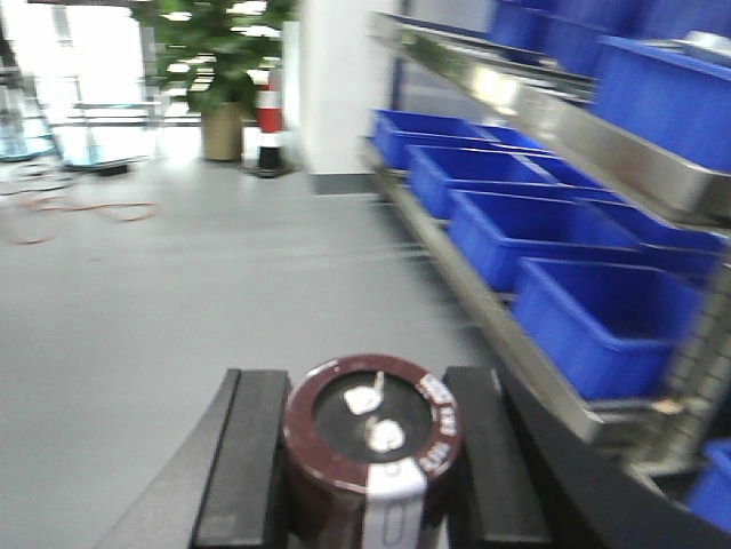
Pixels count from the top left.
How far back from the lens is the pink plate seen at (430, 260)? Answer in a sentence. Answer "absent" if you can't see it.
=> absent
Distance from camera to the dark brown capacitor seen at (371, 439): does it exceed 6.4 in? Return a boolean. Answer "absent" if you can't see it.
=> False
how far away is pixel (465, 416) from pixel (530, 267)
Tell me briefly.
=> Around 53.3 in.
